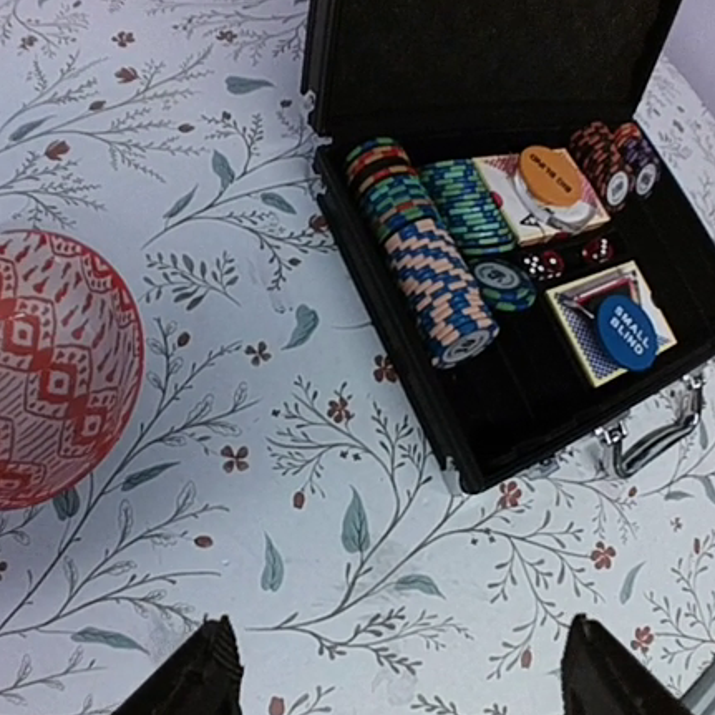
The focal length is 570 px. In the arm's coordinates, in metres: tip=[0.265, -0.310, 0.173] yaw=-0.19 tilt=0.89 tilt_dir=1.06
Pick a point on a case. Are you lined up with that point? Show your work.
Case: pixel (458, 65)
Going straight down, the gripper lands at: (268, 605)
Gap right in the image ≈ 0.073 m
Gap up in the image ≈ 0.297 m
Image right, in the arm's axes = (cos(yaw), sin(yaw)) = (cos(-0.19), sin(-0.19)) = (0.982, -0.189)
Image up, in the arm's axes = (-sin(yaw), cos(yaw)) = (0.189, 0.982)
Move = gap right × image right + gap up × image up = 0.073 × (0.982, -0.189) + 0.297 × (0.189, 0.982) = (0.128, 0.278) m
New position = tip + move = (0.265, -0.310) + (0.128, 0.278) = (0.393, -0.032) m
Length of the move = √(0.128² + 0.278²) = 0.306 m
Lined up (within 0.02 m)? 0.306 ≥ 0.02, so no
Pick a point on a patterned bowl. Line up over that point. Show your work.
Patterned bowl: pixel (12, 364)
Going straight down, the gripper lands at: (268, 605)
Gap right in the image ≈ -0.133 m
Gap up in the image ≈ 0.096 m
Image right, in the arm's axes = (cos(yaw), sin(yaw)) = (cos(-0.19), sin(-0.19)) = (0.982, -0.189)
Image up, in the arm's axes = (-sin(yaw), cos(yaw)) = (0.189, 0.982)
Move = gap right × image right + gap up × image up = -0.133 × (0.982, -0.189) + 0.096 × (0.189, 0.982) = (-0.112, 0.119) m
New position = tip + move = (0.265, -0.310) + (-0.112, 0.119) = (0.153, -0.191) m
Length of the move = √((-0.112)² + 0.119²) = 0.163 m
Lined up before moving (within 0.02 m)? 0.163 ≥ 0.02, so no
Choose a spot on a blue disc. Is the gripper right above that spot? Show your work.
Blue disc: pixel (624, 325)
Going straight down, the gripper lands at: (268, 605)
Gap right in the image ≈ 0.191 m
Gap up in the image ≈ 0.155 m
Image right, in the arm's axes = (cos(yaw), sin(yaw)) = (cos(-0.19), sin(-0.19)) = (0.982, -0.189)
Image up, in the arm's axes = (-sin(yaw), cos(yaw)) = (0.189, 0.982)
Move = gap right × image right + gap up × image up = 0.191 × (0.982, -0.189) + 0.155 × (0.189, 0.982) = (0.217, 0.116) m
New position = tip + move = (0.265, -0.310) + (0.217, 0.116) = (0.482, -0.194) m
Length of the move = √(0.217² + 0.116²) = 0.246 m
Lined up (within 0.02 m)? 0.246 ≥ 0.02, so no
